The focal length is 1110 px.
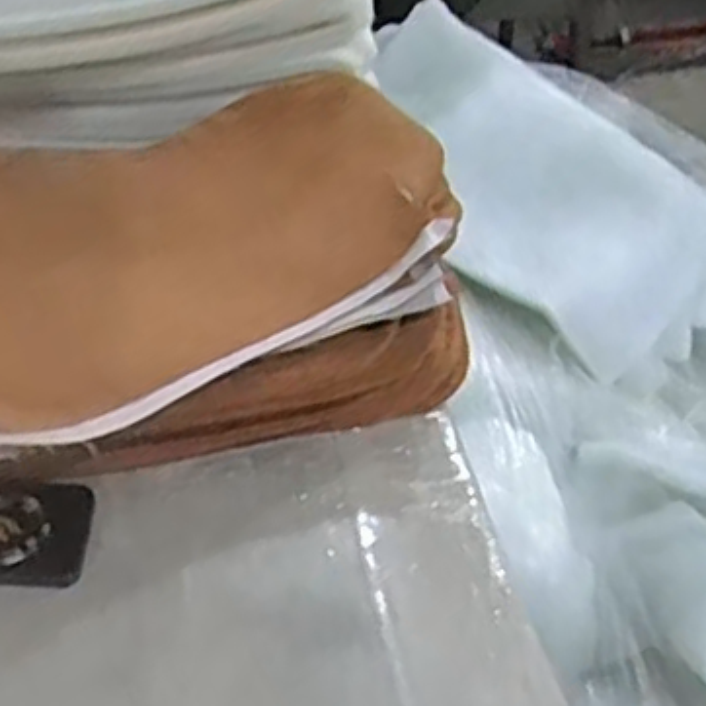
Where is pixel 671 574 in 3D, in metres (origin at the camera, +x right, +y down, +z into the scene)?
(0.324, 0.225, 1.145)

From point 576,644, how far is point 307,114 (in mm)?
621

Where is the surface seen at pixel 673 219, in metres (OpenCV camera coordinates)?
(0.392, -0.164, 1.382)

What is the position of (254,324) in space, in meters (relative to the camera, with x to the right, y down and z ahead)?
(-0.069, -0.020, 0.773)

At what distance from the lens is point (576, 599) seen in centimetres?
116.3

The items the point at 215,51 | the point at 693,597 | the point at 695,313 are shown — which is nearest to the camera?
the point at 215,51

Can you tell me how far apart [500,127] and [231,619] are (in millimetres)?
832

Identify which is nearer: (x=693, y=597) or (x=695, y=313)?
(x=693, y=597)

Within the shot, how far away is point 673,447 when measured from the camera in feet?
3.983

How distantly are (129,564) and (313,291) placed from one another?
0.765ft

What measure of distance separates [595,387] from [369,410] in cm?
57.3

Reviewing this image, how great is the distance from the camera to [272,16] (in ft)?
3.157

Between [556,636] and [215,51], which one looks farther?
[556,636]

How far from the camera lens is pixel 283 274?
80.8cm

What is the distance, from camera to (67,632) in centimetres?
70.7

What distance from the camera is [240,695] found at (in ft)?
2.263

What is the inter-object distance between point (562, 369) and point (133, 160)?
0.622m

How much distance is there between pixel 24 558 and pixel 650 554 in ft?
2.207

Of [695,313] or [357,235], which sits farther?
[695,313]

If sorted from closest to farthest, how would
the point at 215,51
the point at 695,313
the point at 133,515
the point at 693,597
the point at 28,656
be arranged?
1. the point at 28,656
2. the point at 133,515
3. the point at 215,51
4. the point at 693,597
5. the point at 695,313

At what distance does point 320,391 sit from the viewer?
79.4 centimetres

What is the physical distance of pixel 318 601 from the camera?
744 mm

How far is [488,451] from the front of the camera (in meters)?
1.162
